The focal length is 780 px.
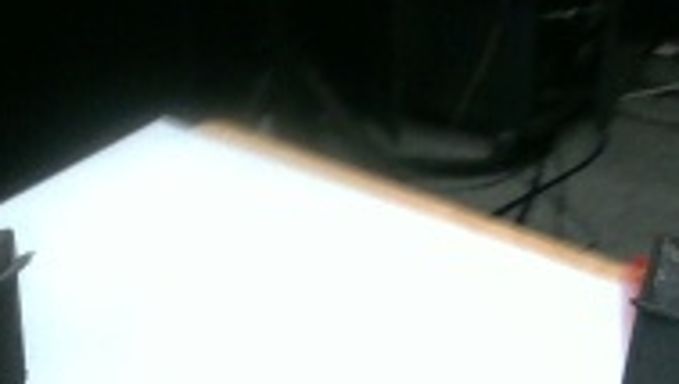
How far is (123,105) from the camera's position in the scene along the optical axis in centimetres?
156.9

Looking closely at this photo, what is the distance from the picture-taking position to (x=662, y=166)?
1.805 metres

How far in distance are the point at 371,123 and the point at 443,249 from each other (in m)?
1.252

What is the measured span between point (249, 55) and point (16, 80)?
1.786 feet

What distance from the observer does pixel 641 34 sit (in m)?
2.218

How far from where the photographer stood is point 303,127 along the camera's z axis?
1.810 meters

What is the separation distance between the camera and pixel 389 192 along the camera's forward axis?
0.650 metres

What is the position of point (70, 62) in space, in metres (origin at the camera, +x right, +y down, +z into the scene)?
(-0.512, -0.246, 1.446)

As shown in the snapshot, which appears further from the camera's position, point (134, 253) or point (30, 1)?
point (30, 1)

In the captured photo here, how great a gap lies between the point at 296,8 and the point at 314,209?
3.774ft

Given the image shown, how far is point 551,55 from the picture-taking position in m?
1.828

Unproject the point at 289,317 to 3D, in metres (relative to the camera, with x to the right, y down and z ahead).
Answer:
(-0.035, 0.084, 0.515)

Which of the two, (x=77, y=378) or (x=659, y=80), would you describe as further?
(x=659, y=80)

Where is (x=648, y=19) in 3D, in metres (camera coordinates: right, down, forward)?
(0.811, -0.454, 2.221)

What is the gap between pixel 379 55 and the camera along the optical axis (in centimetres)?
169.9

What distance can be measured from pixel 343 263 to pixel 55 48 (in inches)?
41.47

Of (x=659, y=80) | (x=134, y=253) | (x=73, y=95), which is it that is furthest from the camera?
(x=659, y=80)

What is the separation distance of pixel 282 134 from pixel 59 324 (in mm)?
1317

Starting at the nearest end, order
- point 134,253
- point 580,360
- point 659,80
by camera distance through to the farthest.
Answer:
point 580,360 → point 134,253 → point 659,80

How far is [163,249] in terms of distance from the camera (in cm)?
59.4

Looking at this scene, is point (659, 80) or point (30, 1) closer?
point (30, 1)

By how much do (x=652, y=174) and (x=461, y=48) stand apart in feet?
1.690

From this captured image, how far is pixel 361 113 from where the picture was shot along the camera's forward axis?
180.3 centimetres
